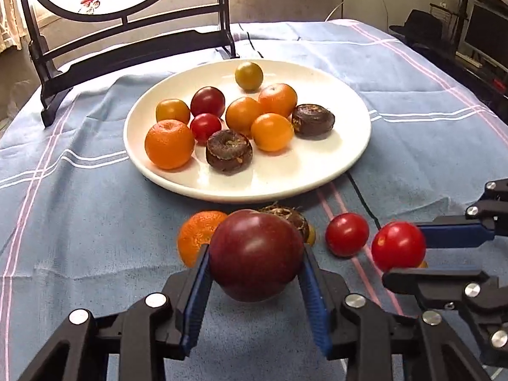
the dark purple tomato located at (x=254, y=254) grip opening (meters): 0.038
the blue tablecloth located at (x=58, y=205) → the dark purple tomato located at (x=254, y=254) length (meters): 0.217
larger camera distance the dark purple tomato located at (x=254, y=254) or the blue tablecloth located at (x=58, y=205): blue tablecloth
